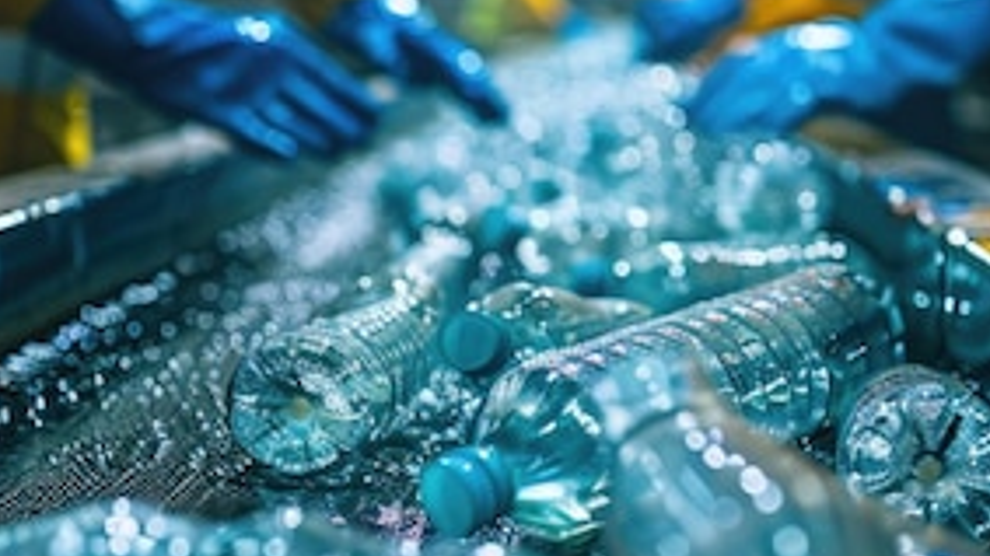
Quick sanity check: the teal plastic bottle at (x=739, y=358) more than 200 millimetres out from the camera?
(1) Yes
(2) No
(1) Yes
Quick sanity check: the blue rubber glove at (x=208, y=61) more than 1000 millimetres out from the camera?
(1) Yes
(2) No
(2) No
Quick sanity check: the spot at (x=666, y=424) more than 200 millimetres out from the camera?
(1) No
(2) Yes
(2) Yes
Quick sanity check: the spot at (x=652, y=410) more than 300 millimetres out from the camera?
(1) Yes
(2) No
(1) Yes
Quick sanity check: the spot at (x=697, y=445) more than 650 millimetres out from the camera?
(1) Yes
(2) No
(2) No
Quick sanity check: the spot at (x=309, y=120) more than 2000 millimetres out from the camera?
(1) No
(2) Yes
(1) No
